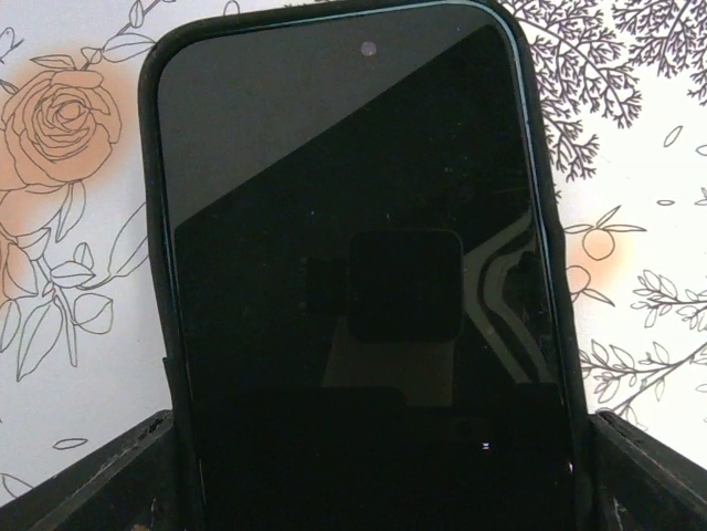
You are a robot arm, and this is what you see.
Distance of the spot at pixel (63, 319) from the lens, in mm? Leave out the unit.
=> 106
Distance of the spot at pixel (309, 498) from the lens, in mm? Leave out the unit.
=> 95
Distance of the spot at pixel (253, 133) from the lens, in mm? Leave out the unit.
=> 99
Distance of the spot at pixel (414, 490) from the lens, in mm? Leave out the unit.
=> 93
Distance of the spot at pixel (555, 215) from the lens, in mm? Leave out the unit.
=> 97
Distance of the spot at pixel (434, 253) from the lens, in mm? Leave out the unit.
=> 95
